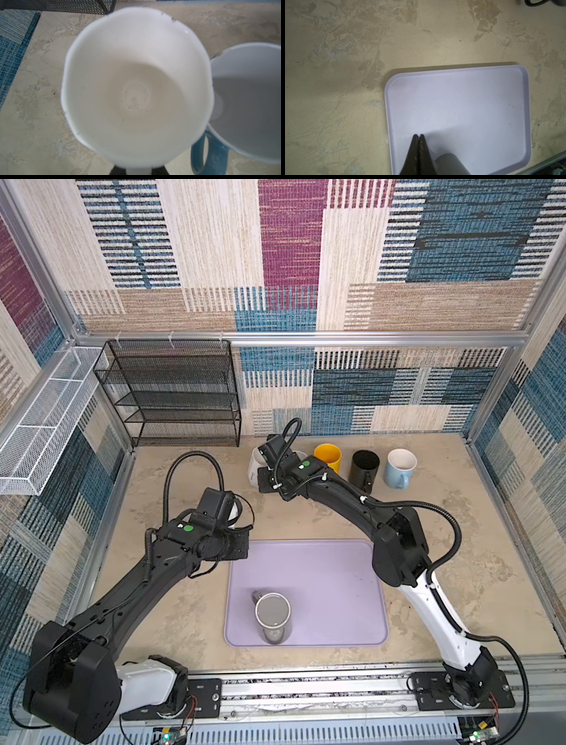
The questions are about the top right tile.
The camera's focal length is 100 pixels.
Operator: In a straight line, how far is the lilac tray at (467,98) from the fingertips? Measure in centimetres.
Robot: 18.1 centimetres
